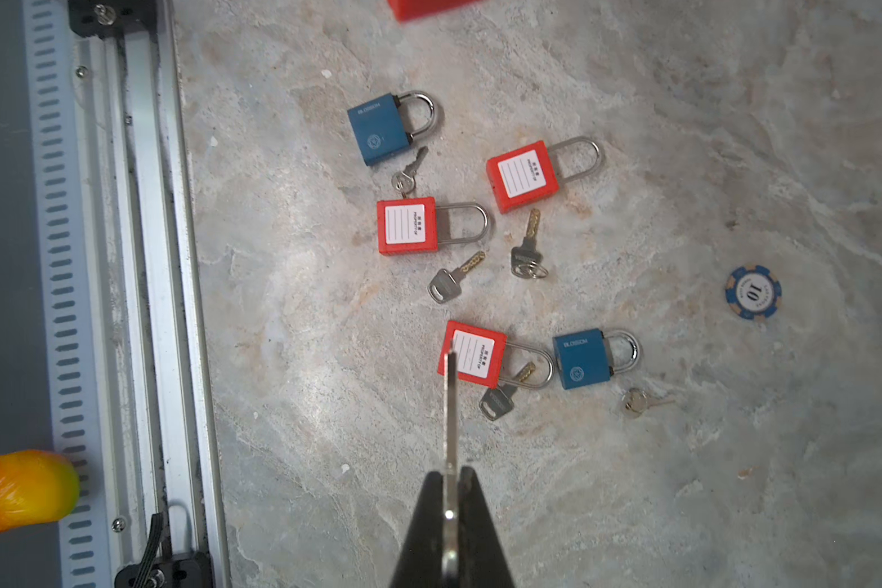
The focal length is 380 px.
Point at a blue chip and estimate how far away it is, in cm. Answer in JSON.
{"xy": [753, 293], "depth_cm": 29.1}
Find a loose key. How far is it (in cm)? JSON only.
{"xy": [527, 249], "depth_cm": 30.3}
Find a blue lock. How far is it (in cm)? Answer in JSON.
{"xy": [384, 128], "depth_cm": 30.2}
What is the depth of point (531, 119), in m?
0.313
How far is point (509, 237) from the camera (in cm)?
30.8
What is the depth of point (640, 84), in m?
0.310
